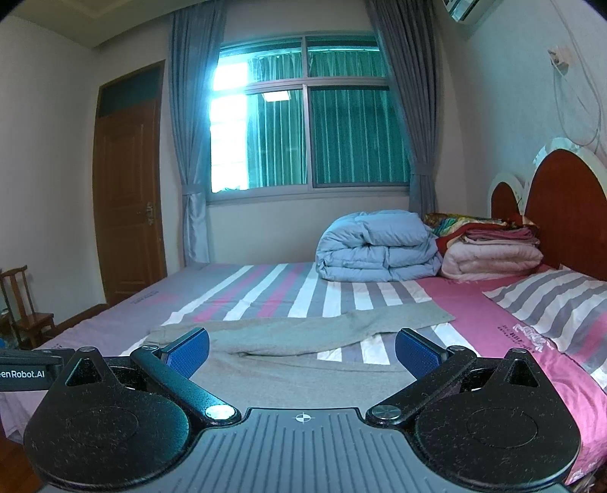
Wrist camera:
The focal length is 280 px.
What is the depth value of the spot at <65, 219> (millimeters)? 1894 millimeters, roughly.
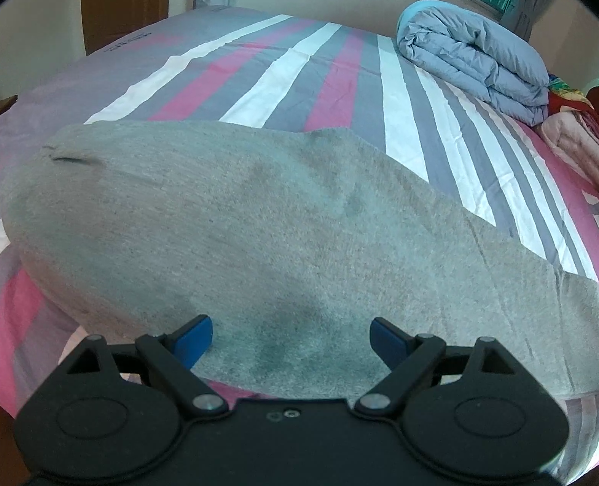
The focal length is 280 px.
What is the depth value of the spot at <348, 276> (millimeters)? 196 millimeters, roughly.
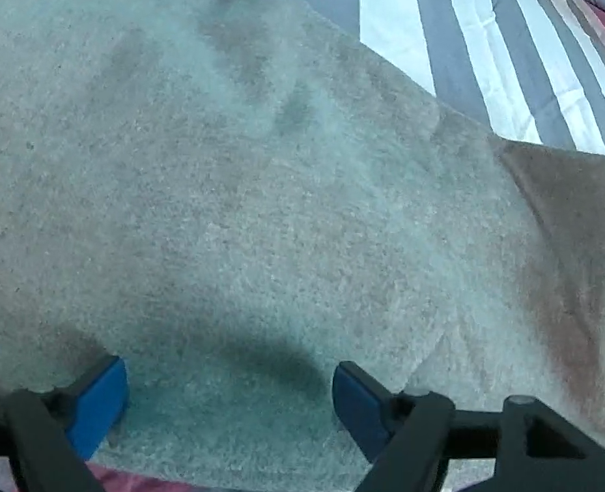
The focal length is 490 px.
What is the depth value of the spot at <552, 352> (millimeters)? 203 millimeters, roughly.
